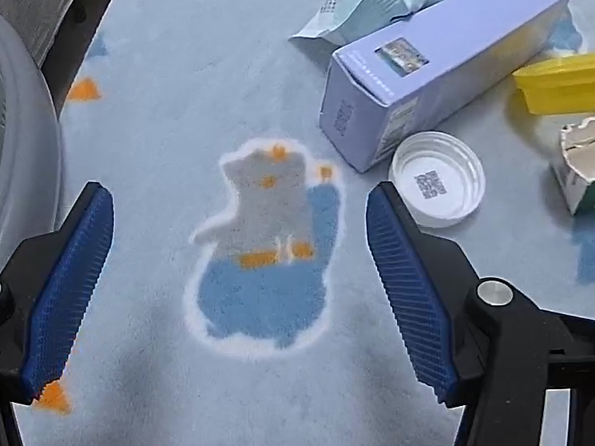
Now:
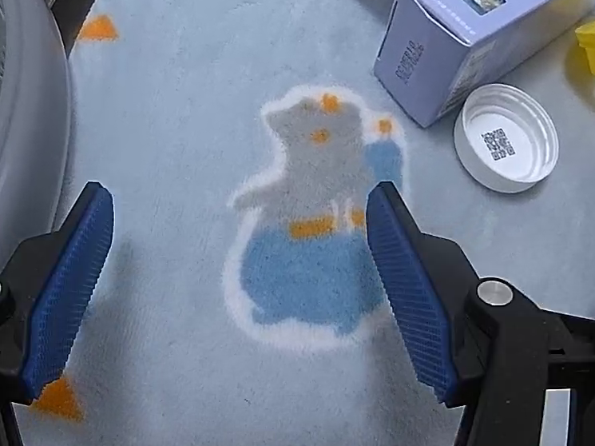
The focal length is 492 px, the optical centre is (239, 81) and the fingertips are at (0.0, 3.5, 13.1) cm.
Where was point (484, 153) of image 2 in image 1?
[414, 194]
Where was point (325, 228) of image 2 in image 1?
[269, 260]
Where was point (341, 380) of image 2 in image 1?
[279, 383]
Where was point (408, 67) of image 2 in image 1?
[343, 122]
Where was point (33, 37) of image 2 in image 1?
[28, 102]
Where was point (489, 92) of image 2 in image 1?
[421, 139]
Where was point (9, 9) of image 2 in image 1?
[5, 70]
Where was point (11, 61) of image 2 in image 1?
[11, 113]
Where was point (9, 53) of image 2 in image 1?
[8, 107]
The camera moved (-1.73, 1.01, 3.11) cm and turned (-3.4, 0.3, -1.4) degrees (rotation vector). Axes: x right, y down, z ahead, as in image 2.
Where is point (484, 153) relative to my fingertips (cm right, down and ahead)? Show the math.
Same point in image 1: (414, 194)
Lens distortion: too large to triangulate
Estimated depth ~ 15.1 cm
Right of the camera ~ 8.3 cm
Down from the camera ~ 2.5 cm
From the fingertips = (right, down, depth) - fingertips = (8.3, 2.5, 15.1) - (0.0, 3.5, 13.1) = (8.3, -1.0, 2.0) cm
Between the fingers? no
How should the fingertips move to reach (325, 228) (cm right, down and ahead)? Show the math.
Same point in image 1: (269, 260)
Lens distortion: small
Corrected for the turn = (269, 260) rotated by (3.4, -0.3, 1.4) degrees = (262, 228)
Disparity in x = 262 - 325 = -63 px
Pixels from centre = 262 - 239 = 23 px
Depth = (focal length * move right - pixels from centre * move ahead) / disparity = (492 * (-1.73) - 23 * 3.11) / (-63) = (-851.16 - 71.53) / (-63) = -922.69 / (-63) = 14.6 cm
Right of the camera ~ 2.7 cm
Down from the camera ~ 4.6 cm
From the fingertips = (right, down, depth) - fingertips = (2.7, 4.6, 14.6) - (0.0, 3.5, 13.1) = (2.7, 1.1, 1.5) cm
Between the fingers? maybe
